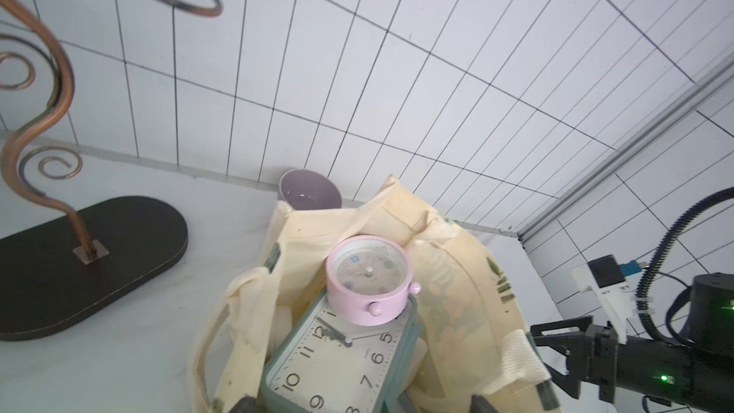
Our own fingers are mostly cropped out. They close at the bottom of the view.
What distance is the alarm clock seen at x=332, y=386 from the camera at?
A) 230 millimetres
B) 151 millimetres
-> A
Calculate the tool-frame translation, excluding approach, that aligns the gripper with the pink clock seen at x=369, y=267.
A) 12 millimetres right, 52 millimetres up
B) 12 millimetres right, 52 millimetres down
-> B
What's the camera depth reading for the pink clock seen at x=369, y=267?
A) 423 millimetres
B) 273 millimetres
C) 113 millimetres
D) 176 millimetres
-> B
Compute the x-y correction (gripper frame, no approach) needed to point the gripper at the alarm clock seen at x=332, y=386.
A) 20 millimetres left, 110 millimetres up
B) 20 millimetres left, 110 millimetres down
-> B
